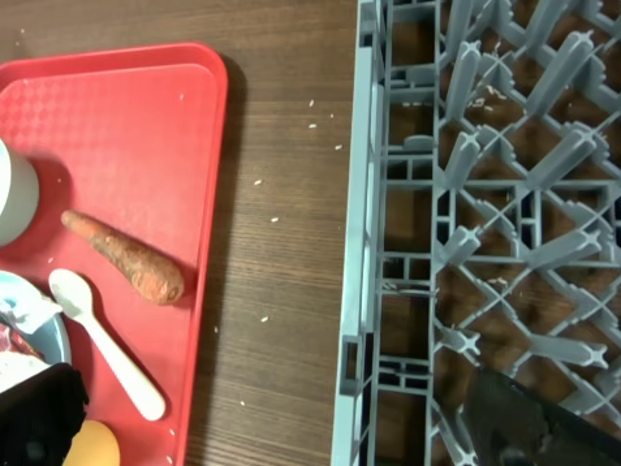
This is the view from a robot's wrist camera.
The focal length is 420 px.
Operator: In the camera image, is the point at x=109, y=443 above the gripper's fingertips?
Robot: No.
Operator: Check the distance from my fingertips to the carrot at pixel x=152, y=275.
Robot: Close to 246mm.
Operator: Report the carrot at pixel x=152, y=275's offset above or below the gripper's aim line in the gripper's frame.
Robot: The gripper should go 94mm down.
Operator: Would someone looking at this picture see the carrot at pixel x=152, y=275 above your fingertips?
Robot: Yes.
